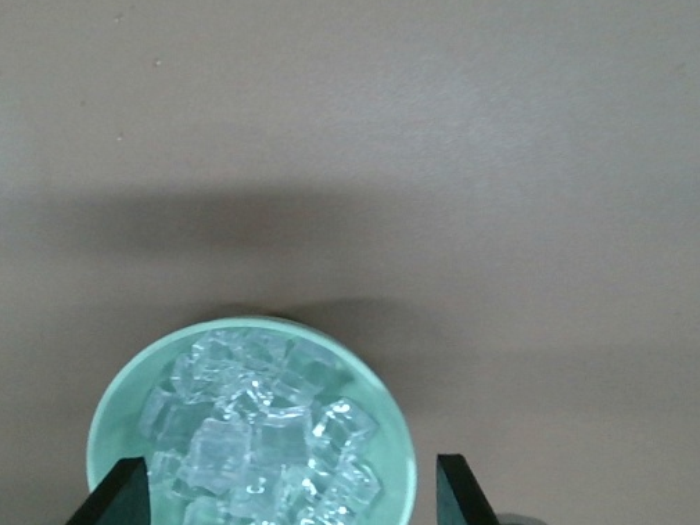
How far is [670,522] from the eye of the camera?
27.7 centimetres

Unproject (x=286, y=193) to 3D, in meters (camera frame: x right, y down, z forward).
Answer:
(-0.030, -0.032, 0.248)

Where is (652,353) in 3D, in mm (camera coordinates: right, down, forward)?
(146, 44, 263)

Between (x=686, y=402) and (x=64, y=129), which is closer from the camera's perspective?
(x=64, y=129)

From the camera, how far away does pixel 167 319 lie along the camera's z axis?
0.26m

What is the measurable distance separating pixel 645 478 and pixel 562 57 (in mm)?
210

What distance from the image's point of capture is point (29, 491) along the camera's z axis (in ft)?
0.89

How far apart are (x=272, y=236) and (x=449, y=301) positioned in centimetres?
9.0

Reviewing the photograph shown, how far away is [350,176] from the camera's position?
247 mm

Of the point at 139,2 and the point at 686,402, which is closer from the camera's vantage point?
the point at 139,2

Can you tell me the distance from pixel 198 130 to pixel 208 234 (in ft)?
0.16

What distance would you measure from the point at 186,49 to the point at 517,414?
0.765ft

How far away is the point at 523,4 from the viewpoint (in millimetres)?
236

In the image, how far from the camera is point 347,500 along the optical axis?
0.791 feet

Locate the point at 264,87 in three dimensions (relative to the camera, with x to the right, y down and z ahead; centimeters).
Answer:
(-3.9, -7.8, 24.1)

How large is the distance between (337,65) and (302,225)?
2.86 inches

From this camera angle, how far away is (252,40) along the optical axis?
237 mm

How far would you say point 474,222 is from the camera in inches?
9.90

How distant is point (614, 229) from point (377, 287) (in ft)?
0.37

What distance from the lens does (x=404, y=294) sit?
0.841ft
